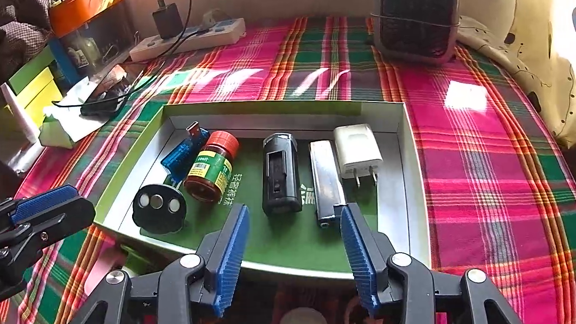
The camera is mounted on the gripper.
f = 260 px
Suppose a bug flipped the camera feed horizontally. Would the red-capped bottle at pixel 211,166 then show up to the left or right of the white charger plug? Right.
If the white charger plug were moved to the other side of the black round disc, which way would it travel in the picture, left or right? Left.
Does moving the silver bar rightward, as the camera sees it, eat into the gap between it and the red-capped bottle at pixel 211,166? No.
